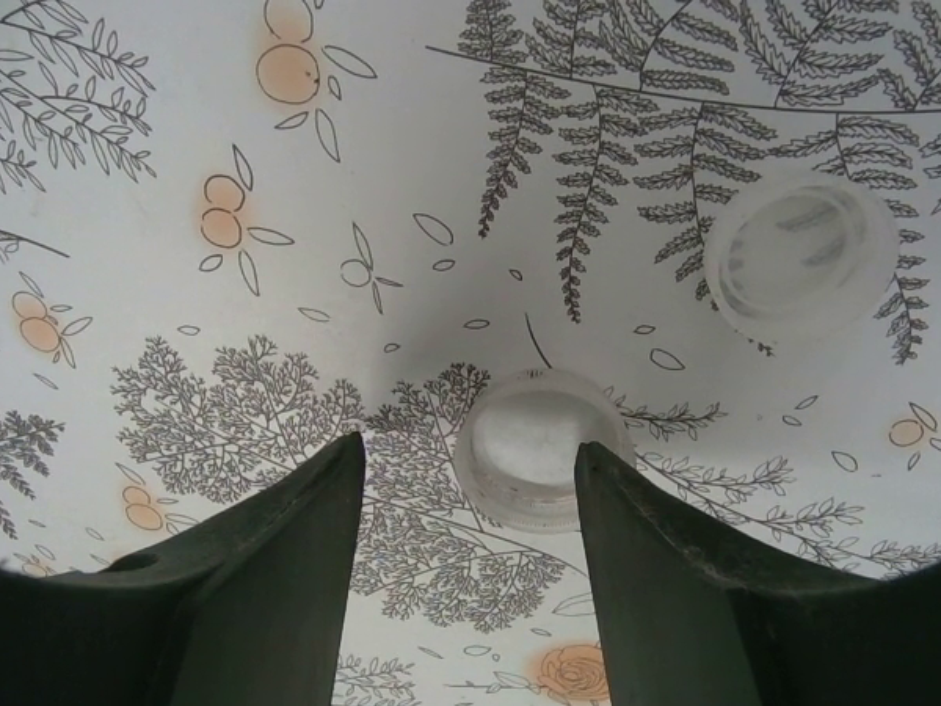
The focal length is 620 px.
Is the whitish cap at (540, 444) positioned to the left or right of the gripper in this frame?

Right, as far as I can tell.

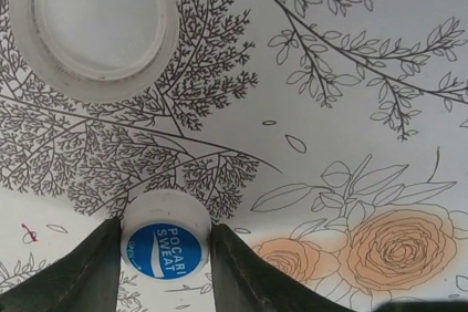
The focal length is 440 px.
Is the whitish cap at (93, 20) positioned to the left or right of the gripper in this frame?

Left, as far as I can tell.

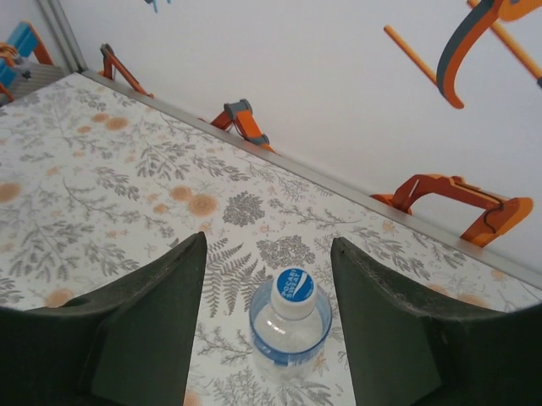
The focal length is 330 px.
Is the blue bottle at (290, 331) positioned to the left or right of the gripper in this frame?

Right, as far as I can tell.

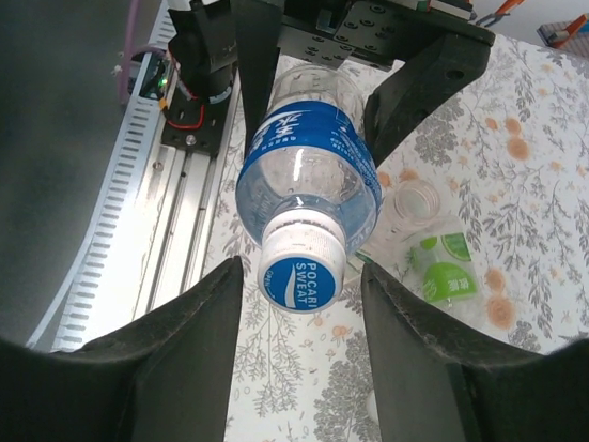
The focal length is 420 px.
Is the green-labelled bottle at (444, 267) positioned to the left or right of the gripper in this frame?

Right, as far as I can tell.

